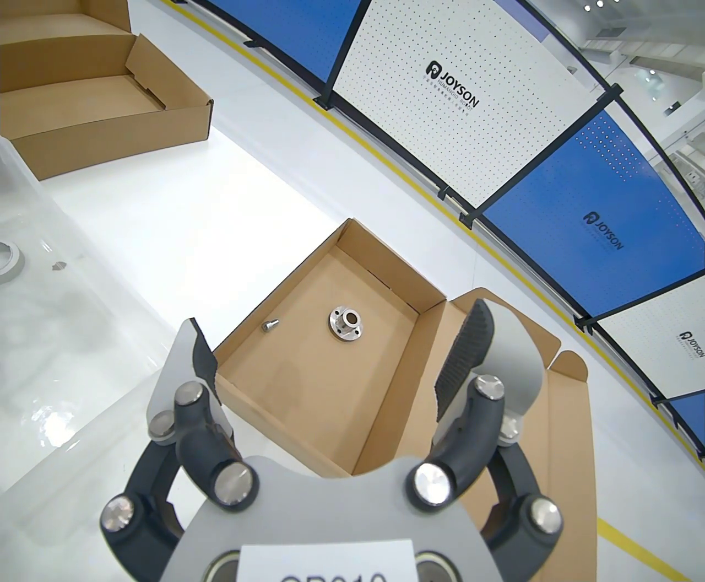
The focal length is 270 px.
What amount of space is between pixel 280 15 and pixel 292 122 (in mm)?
640

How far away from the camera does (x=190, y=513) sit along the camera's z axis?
23.3cm

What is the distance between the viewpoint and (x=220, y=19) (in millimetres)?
1731

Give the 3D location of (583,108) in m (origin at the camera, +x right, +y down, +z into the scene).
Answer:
(1.195, -0.868, 1.198)

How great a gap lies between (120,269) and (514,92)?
177.0cm

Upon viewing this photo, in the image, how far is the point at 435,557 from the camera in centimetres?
4.7

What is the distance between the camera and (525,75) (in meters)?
1.212

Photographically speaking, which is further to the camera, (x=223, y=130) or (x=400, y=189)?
(x=400, y=189)

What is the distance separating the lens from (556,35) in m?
1.095

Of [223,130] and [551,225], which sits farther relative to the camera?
[551,225]

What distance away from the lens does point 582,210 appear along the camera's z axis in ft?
4.828

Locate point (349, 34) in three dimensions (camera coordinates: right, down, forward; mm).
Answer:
(48, -1367, 1387)

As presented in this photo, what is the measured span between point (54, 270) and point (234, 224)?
0.200 meters

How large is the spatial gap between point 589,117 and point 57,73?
195.4 centimetres

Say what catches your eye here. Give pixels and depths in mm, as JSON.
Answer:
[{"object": "small pin", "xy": [269, 324], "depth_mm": 335}, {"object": "flanged bushing", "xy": [345, 320], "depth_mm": 372}]

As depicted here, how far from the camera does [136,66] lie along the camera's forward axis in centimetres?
44.7

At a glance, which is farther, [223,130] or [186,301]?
[223,130]

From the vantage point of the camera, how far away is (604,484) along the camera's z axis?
4.059 feet
